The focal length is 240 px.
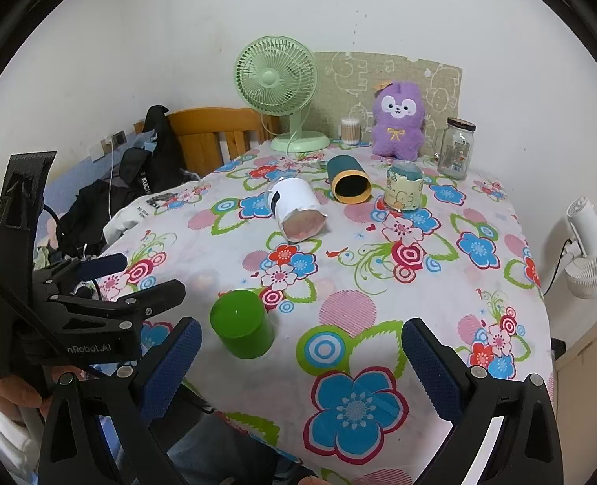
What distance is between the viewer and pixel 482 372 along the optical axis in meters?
0.058

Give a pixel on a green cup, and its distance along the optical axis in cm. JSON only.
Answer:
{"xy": [242, 329], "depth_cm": 18.4}

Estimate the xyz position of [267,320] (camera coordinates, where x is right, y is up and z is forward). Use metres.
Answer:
(-0.028, -0.068, 0.203)

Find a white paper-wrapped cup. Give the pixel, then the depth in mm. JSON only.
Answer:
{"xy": [299, 211], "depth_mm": 289}

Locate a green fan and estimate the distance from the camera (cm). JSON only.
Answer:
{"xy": [281, 85], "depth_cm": 48.0}

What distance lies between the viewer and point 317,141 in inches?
25.23

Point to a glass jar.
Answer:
(456, 148)

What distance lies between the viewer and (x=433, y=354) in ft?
0.254

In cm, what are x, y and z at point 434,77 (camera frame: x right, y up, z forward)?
(36.1, 44.5, 45.8)

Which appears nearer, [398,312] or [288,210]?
[398,312]

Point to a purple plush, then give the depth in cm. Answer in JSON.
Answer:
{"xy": [399, 121], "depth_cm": 50.7}

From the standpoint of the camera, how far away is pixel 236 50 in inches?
25.33

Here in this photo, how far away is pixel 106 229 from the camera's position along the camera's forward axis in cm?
61.4

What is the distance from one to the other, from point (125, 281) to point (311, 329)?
282mm

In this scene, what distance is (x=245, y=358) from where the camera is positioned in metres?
0.205

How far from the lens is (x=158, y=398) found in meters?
0.061

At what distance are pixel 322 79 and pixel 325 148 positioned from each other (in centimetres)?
23.7

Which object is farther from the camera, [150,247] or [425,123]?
[425,123]

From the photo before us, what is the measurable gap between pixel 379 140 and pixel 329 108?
217 mm

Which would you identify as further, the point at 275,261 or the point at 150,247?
the point at 150,247

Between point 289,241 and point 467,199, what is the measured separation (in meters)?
0.378

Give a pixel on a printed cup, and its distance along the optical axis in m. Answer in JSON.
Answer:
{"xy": [405, 189], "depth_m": 0.347}

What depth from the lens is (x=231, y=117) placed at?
31.40 inches
